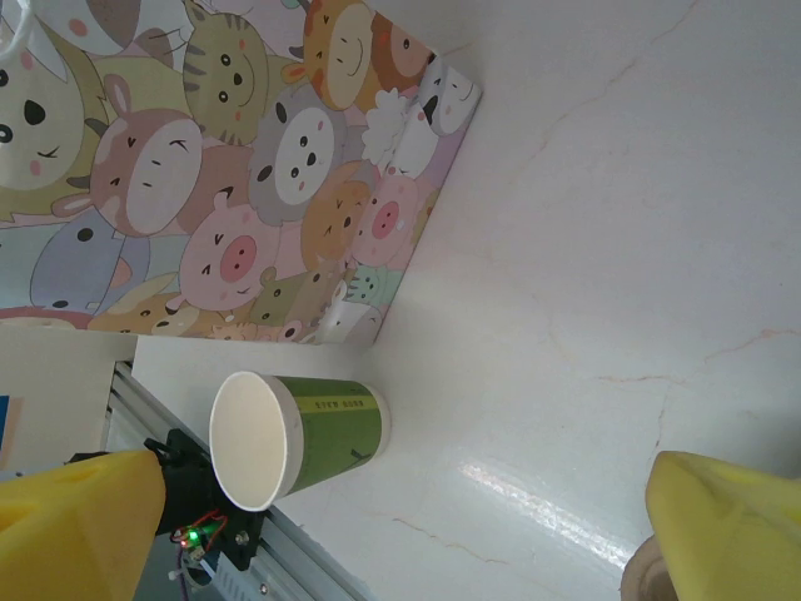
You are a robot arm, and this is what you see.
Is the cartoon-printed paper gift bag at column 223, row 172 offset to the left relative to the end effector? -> Yes.
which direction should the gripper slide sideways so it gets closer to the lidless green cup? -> left
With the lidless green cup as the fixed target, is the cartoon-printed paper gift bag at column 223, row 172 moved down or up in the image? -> down
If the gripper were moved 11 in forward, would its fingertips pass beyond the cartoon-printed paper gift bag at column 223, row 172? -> Yes.
